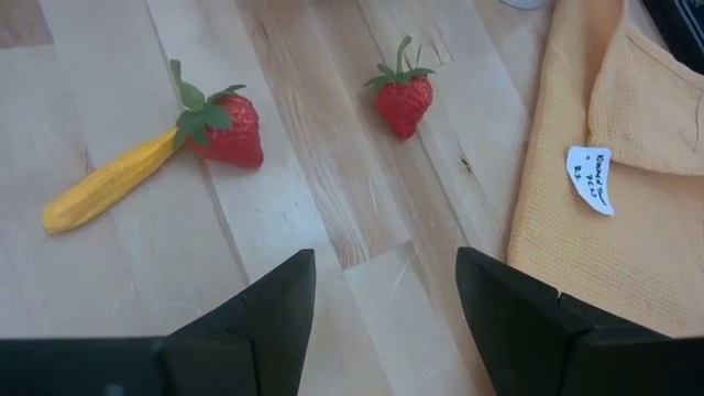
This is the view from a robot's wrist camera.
Question: What lateral offset do the fingertips have to make up to be aligned with the small red toy strawberry located at (404,88)?
Answer: 0.016 metres right

Question: I'm trying to aim at the yellow cloth located at (619,102) — tell me the sideways and up/down shift.
a) 0.193 metres left / 0.030 metres up b) 0.193 metres left / 0.030 metres down c) 0.193 metres right / 0.030 metres down d) 0.193 metres right / 0.030 metres up
Answer: d) 0.193 metres right / 0.030 metres up

Question: How far to go forward till I'm level with the yellow cloth located at (619,102)?
a) 0.185 metres b) 0.043 metres c) 0.089 metres
Answer: a) 0.185 metres

